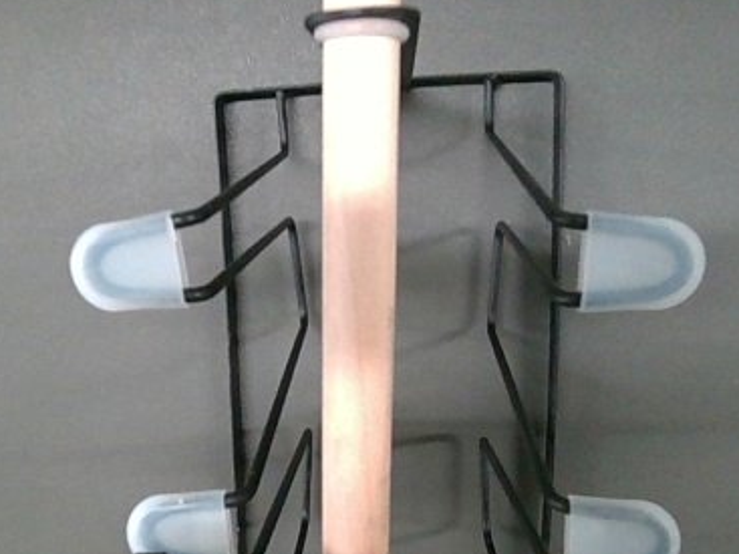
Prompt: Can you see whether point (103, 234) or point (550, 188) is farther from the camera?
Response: Point (550, 188)

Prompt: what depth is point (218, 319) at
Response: 32.6 cm

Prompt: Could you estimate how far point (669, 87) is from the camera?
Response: 30.6 cm

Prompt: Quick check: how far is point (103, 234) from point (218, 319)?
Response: 16.3 cm

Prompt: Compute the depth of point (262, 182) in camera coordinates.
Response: 31.7 cm

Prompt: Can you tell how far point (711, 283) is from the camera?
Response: 31.6 cm

